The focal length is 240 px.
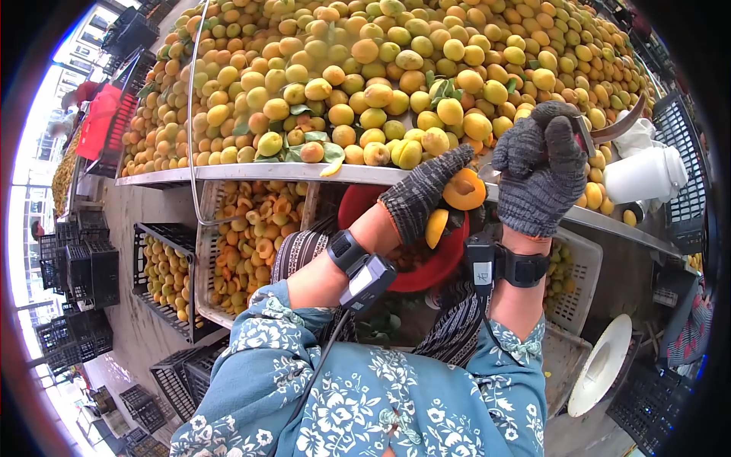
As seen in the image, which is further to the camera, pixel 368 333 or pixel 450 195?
pixel 368 333

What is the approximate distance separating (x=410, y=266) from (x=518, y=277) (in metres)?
0.408

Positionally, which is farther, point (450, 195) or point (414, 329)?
point (414, 329)

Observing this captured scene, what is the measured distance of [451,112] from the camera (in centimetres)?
29.2

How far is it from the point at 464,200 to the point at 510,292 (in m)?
0.116

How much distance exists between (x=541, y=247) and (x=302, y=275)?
0.888 feet

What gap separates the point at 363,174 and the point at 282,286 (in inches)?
7.52

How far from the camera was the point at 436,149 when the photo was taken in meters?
0.297

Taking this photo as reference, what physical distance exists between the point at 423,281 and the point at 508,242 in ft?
1.096

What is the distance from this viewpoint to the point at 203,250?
0.586 metres

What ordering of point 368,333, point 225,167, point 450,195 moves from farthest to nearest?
point 368,333 → point 225,167 → point 450,195

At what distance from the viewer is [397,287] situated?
1.729ft

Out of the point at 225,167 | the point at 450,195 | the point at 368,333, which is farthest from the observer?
the point at 368,333

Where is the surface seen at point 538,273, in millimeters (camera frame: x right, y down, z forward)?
(178, 31, 188)

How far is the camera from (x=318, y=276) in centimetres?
27.3

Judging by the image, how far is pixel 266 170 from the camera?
0.341m

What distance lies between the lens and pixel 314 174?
1.091 ft

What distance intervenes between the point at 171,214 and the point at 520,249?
1.287 meters

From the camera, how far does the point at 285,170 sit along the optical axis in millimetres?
336

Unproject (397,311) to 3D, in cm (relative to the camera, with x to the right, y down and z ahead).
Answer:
(11.6, 23.4, 77.4)

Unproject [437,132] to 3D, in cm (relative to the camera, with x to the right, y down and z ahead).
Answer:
(10.3, -15.5, 29.2)

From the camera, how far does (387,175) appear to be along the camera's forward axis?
32.8 centimetres
